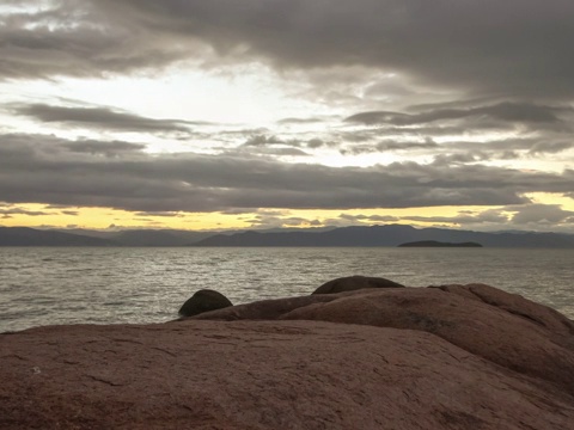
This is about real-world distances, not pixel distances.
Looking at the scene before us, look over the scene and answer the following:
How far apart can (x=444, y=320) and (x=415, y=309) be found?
1.68 feet

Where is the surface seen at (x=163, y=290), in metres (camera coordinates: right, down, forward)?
(-10.45, 6.45, 49.52)

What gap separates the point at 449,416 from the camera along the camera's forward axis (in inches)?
202

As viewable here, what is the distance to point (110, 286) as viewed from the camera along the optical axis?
53.9m

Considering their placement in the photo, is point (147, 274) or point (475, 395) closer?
point (475, 395)

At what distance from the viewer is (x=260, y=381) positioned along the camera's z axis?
4.86 meters

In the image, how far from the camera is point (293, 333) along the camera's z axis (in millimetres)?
7118

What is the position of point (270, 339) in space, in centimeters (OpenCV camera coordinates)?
(-18, 141, 653)

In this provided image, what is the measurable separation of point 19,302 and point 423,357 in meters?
38.0

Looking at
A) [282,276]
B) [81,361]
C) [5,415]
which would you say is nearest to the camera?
[5,415]

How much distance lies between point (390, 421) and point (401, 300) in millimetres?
4575

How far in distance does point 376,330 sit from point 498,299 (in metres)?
4.48

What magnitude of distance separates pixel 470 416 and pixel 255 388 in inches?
82.3

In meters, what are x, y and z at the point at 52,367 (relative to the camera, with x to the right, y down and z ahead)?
(-1.96, 1.27, 4.93)

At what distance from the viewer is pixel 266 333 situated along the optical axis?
7.04 metres

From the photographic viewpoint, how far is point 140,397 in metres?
4.39

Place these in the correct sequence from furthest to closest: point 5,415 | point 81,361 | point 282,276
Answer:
point 282,276, point 81,361, point 5,415

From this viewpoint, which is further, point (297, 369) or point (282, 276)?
point (282, 276)

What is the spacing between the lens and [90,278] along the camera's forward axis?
208 feet

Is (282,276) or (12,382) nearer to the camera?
(12,382)

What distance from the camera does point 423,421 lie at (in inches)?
193

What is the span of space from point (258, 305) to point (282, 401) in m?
7.16

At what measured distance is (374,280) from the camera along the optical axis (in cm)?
1756
